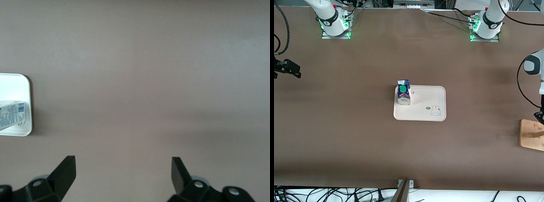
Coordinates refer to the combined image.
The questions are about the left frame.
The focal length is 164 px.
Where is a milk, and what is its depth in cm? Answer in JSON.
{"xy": [11, 114], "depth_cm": 51.1}
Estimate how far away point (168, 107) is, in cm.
54.9
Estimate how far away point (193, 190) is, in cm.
9.8
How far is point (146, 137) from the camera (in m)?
0.568
